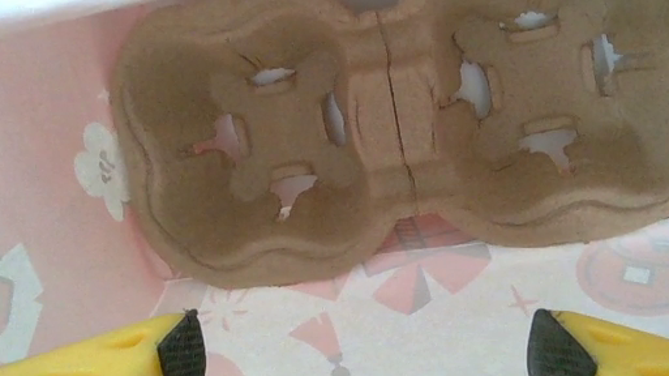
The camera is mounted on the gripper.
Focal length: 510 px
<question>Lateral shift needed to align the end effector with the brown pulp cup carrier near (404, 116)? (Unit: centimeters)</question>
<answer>Right: 1.4 centimeters.</answer>
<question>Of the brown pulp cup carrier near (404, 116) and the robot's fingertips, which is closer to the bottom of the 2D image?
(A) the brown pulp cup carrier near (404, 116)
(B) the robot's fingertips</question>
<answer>B</answer>
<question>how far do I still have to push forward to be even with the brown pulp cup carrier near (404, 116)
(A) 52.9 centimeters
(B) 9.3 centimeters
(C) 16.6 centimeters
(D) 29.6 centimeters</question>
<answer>B</answer>
